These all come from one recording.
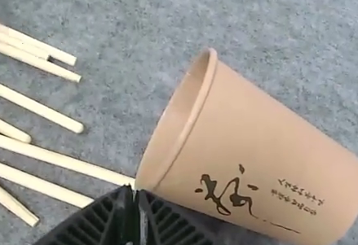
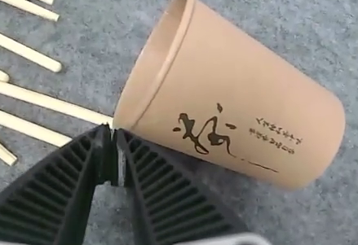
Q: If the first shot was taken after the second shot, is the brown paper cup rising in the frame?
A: No.
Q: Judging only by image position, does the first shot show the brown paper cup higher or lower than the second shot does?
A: Lower.
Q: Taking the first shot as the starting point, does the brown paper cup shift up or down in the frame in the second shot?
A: Up.
